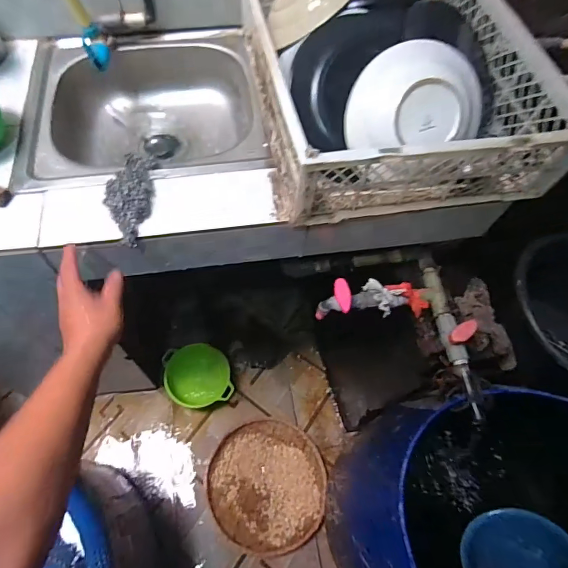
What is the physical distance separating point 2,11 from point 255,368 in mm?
1158

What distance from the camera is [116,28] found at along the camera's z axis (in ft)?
2.429

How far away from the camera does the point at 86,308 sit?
45.2 cm

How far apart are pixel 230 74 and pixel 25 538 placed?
843 millimetres

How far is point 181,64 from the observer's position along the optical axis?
0.848 m

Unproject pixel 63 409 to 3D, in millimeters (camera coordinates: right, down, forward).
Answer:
(-216, 122, 376)

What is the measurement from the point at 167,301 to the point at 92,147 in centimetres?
79.2

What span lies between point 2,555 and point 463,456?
2.349 feet

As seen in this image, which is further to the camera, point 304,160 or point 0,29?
point 0,29

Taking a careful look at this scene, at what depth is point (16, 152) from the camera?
62.5cm

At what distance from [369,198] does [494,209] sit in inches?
9.85

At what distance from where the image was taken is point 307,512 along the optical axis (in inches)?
47.55

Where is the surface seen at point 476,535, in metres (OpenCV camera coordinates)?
(0.281, 0.371, 0.621)

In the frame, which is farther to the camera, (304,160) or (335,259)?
(335,259)

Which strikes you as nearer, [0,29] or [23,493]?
[23,493]

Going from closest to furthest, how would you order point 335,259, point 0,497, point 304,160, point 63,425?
point 0,497 → point 63,425 → point 304,160 → point 335,259

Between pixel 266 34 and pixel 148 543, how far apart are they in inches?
50.22

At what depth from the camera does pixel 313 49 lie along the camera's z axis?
0.605m

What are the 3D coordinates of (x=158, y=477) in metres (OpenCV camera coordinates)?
(-0.407, 0.623, 1.272)

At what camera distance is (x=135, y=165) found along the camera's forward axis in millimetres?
606

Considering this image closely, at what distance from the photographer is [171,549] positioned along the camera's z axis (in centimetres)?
113.6

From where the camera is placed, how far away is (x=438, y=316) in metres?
0.718

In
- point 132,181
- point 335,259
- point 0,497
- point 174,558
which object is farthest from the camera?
point 174,558
